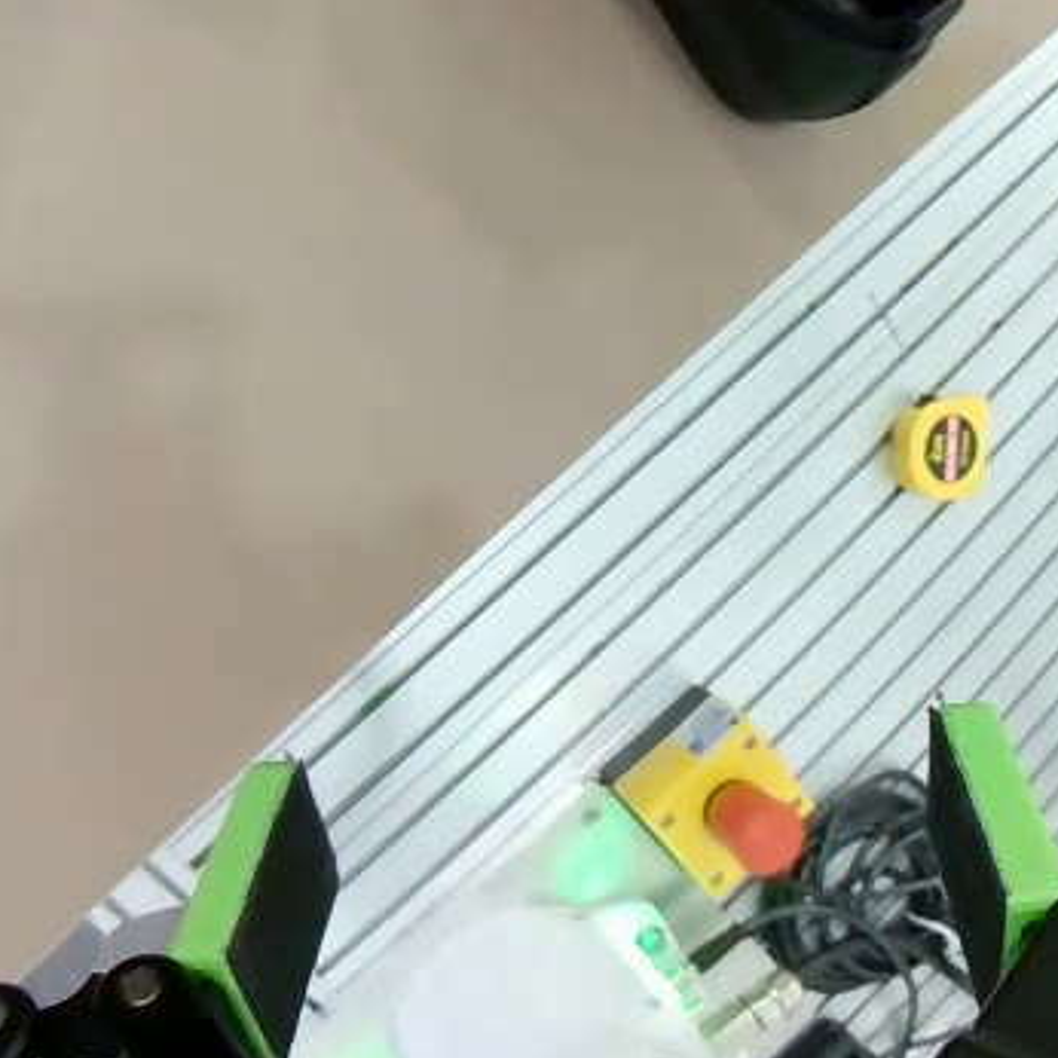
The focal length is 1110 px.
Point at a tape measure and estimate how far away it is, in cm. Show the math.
Location: (943, 432)
Opposite edges: (940, 399), (940, 499)
Apparent size = 499 - 399 = 100 px
Physical size ≈ 5.7 cm
Depth = focal length · physical size / apparent size = 1110 · 5.7 / 100 = 63.3 cm
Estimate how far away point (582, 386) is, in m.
0.400
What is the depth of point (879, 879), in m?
0.629
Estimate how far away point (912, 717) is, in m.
0.659
